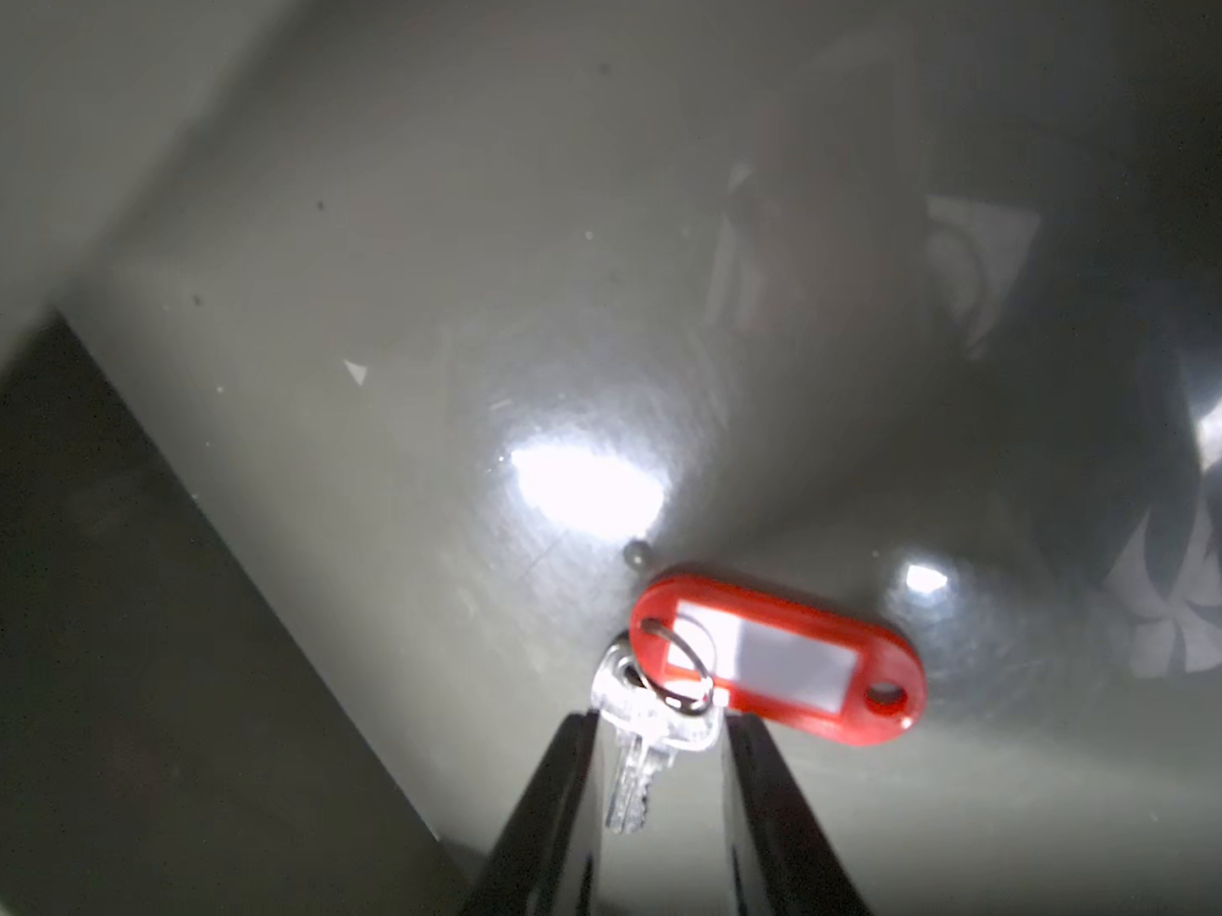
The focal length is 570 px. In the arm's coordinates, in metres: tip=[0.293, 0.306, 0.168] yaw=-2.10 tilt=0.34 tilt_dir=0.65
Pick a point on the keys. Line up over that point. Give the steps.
Keys: at (769, 674)
Spot straight below the gripper: (688, 707)
Offset right in the image ≈ 0.013 m
Offset up in the image ≈ 0.009 m
Image right, in the arm's axes = (cos(yaw), sin(yaw)) = (cos(-2.10), sin(-2.10)) = (-0.505, -0.863)
Image up, in the arm's axes = (-sin(yaw), cos(yaw)) = (0.863, -0.505)
Move = offset right * image right + offset up * image up = 0.013 * (-0.505, -0.863) + 0.009 * (0.863, -0.505) = (0.001, -0.016) m
New position = tip + move = (0.293, 0.306) + (0.001, -0.016) = (0.294, 0.290) m
Distance to move = sqrt(0.001^2 + (-0.016)^2) = 0.016 m
Lined up already (within 0.02 m)? 0.016 < 0.02, so yes
